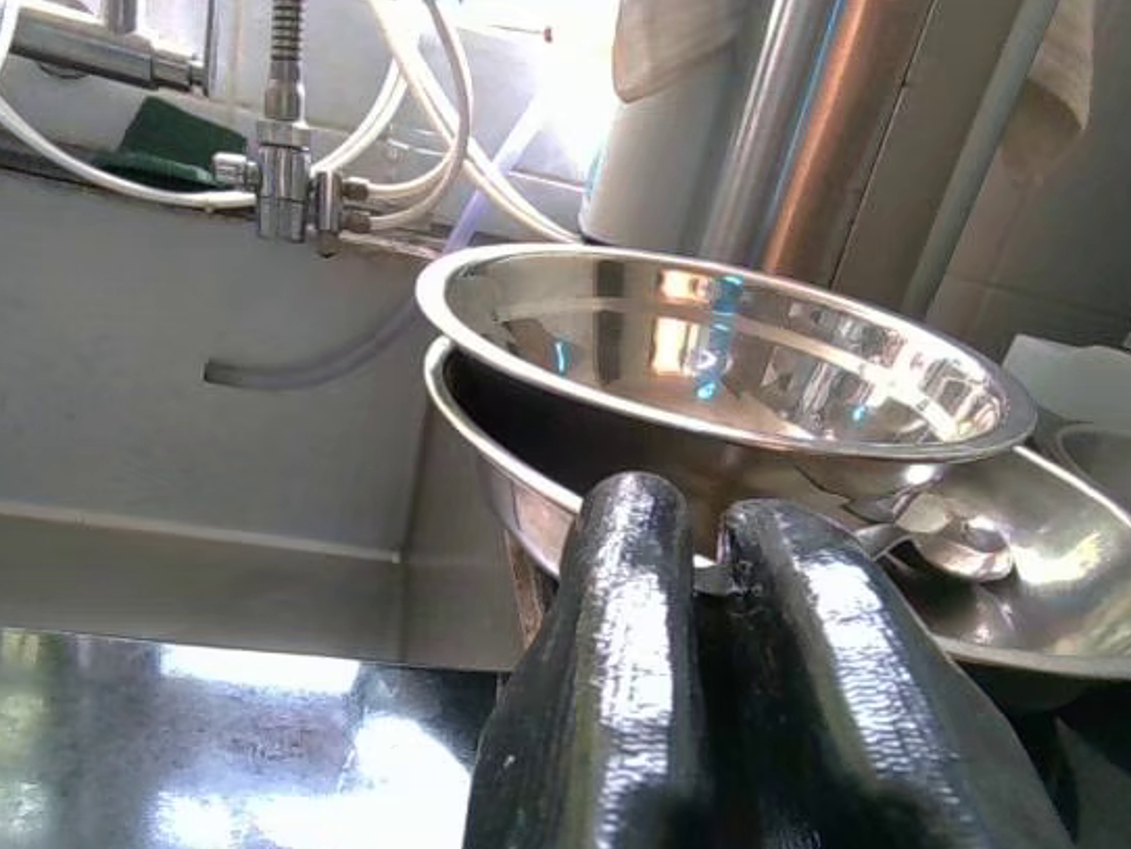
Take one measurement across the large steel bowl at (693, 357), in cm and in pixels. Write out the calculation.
True span ≈ 12.4 cm
Endpoints: (424, 273), (996, 452)
Apparent span = sqrt((996 - 424)^2 + (452 - 273)^2) = 599 px
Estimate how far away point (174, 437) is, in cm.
54.5
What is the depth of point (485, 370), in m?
0.167
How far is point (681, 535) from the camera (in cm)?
8.3
